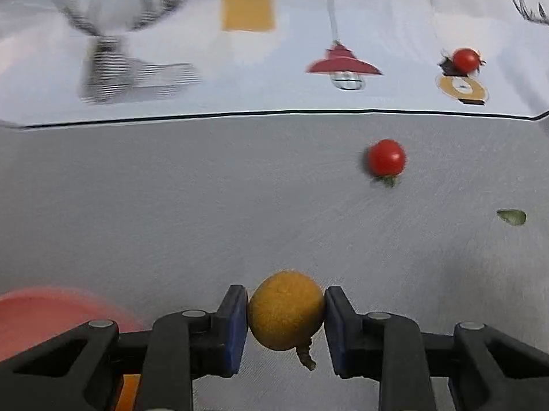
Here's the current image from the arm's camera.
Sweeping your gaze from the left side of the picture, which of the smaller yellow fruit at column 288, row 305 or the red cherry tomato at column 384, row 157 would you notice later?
The red cherry tomato

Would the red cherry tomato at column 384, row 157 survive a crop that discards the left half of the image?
Yes

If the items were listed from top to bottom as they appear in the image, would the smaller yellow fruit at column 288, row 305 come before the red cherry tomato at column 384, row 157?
No

